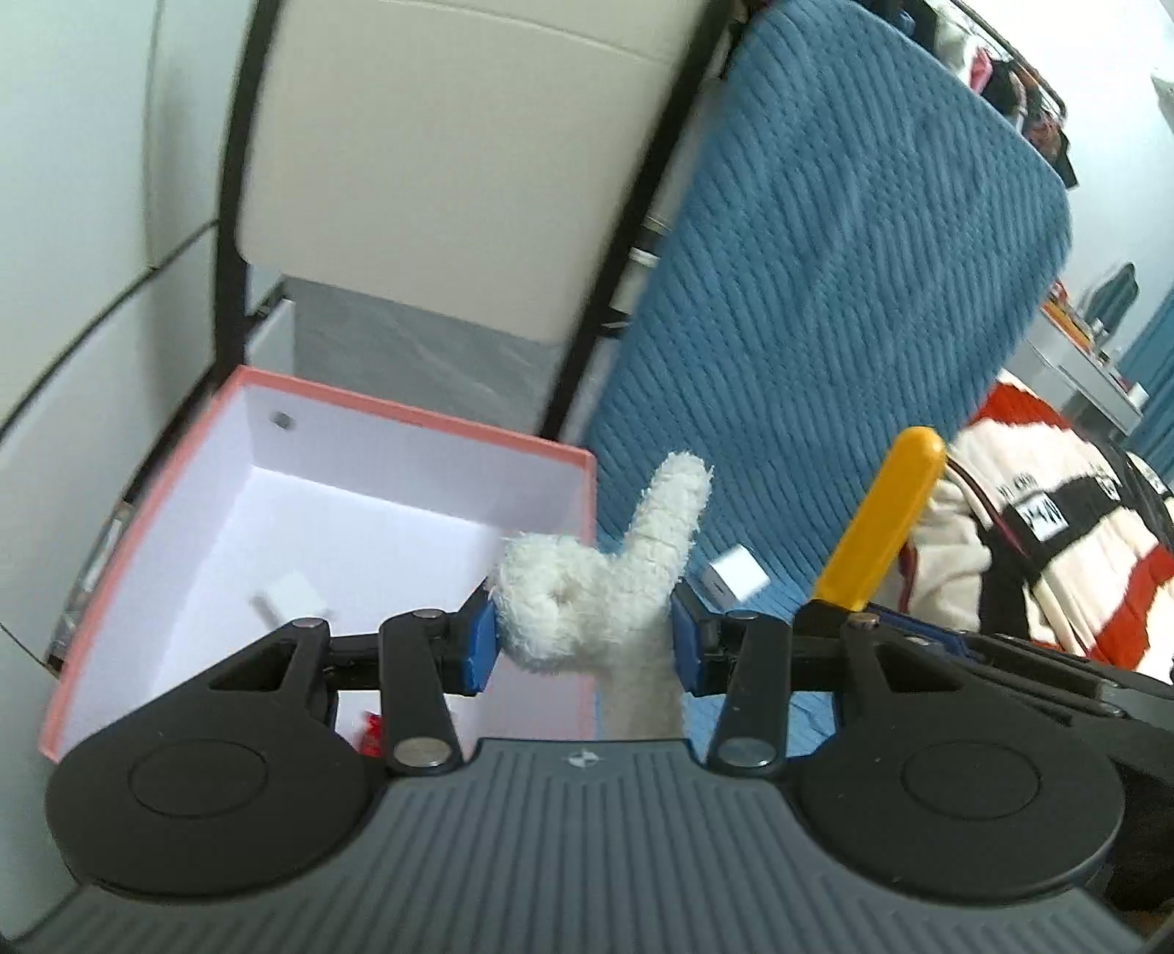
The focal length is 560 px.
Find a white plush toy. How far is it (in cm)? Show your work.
Pixel: (599, 580)
Endpoints: (496, 578), (668, 598)
Size in pixels = √((668 - 496)² + (598 - 578)²) = 173 px
Actual size ≈ 4.3 cm
Distance from the camera = focal length × actual size / size in pixels = 560 × 4.3 / 173 = 13.9 cm
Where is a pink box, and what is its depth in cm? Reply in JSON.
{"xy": [412, 429], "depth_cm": 43.2}
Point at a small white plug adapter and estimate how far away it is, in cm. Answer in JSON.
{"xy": [294, 596], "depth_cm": 36.9}
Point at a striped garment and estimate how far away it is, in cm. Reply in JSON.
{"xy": [1028, 528], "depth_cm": 47.1}
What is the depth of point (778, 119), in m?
0.299
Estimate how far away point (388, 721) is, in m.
0.066
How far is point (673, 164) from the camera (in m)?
0.345
